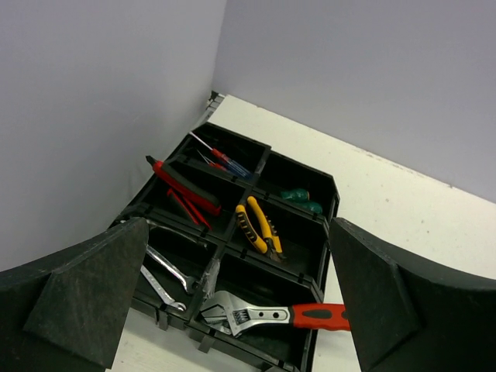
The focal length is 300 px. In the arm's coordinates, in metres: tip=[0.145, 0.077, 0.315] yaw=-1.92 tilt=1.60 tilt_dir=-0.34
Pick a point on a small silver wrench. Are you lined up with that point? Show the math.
Small silver wrench: pixel (188, 282)
Spot straight below the gripper: (192, 362)
Offset right in the image ≈ -0.019 m
Offset up in the image ≈ 0.106 m
Image right, in the arm's axes = (cos(yaw), sin(yaw)) = (cos(-1.92), sin(-1.92)) = (-0.342, -0.940)
Image up, in the arm's axes = (-sin(yaw), cos(yaw)) = (0.940, -0.342)
Move = offset right * image right + offset up * image up = -0.019 * (-0.342, -0.940) + 0.106 * (0.940, -0.342) = (0.106, -0.018) m
Target = tip + move = (0.145, 0.077) + (0.106, -0.018) = (0.251, 0.059) m
Distance to move = sqrt(0.106^2 + (-0.018)^2) = 0.108 m
Lined up (within 0.02 m)? 0.108 >= 0.02, so no
